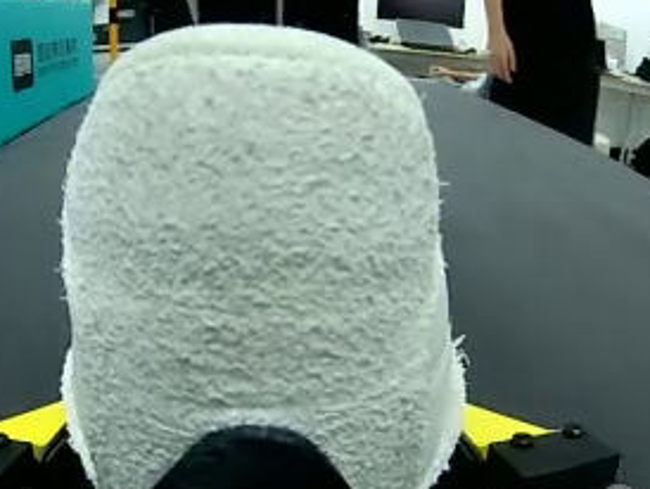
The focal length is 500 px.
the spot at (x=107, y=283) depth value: 6.1 centimeters
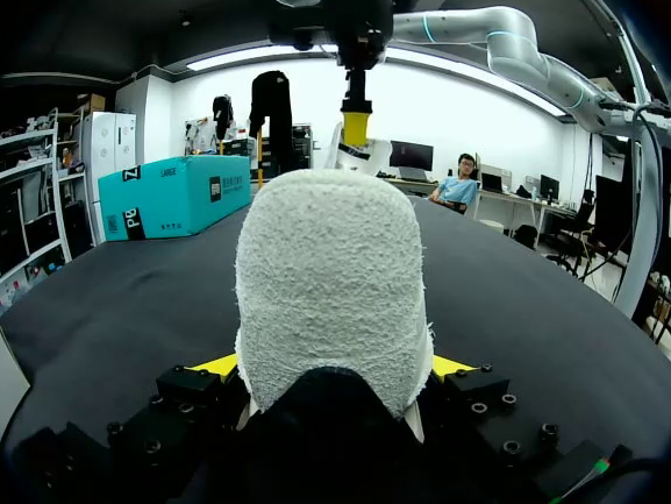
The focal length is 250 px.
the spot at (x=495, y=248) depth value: 38.9 centimeters
